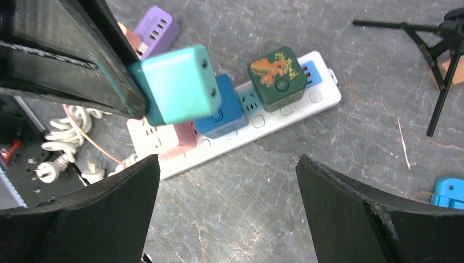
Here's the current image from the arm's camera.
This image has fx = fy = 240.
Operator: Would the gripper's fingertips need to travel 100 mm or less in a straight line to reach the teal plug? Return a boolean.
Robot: True
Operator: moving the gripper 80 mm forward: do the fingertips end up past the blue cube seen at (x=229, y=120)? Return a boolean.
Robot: False
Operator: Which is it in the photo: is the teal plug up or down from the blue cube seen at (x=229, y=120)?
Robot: up
